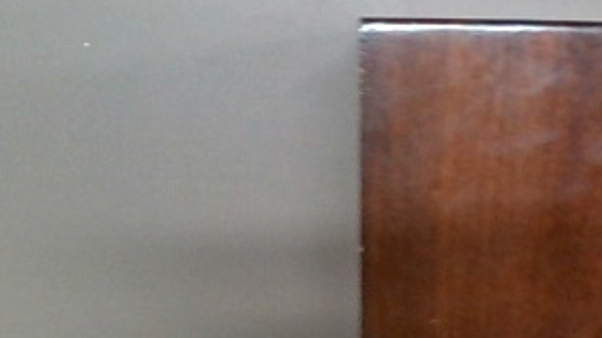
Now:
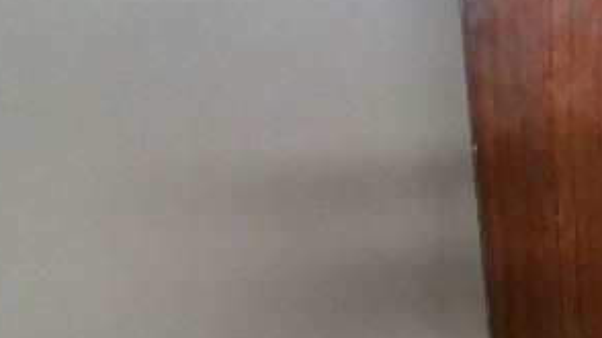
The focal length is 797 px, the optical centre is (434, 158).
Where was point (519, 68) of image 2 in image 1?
[408, 176]
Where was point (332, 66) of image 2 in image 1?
[237, 149]
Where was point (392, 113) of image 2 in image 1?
[291, 200]
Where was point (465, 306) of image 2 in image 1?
out of view
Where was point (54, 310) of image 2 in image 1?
out of view
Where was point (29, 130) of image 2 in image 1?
out of view
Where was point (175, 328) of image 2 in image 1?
out of view
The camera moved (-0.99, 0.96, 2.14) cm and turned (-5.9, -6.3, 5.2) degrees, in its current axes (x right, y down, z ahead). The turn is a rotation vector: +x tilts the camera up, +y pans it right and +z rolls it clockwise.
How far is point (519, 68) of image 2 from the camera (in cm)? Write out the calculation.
In image 1: (408, 176)
Lens distortion: small
Corrected for the turn = (408, 176) rotated by (5.9, 6.3, -5.2) degrees = (494, 92)
Parallax in x = 494 - 519 = -25 px
Pixels from centre = 494 - 434 = 60 px
Depth = (focal length * move right - pixels from centre * move ahead) / parallax = (797 * (-0.99) - 60 * 2.14) / (-25) = (-789.03 - 128.4) / (-25) = -917.43 / (-25) = 36.7 cm
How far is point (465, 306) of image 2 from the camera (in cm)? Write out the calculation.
In image 1: out of view, so can't triangulate
Depth ≈ 61.4 cm
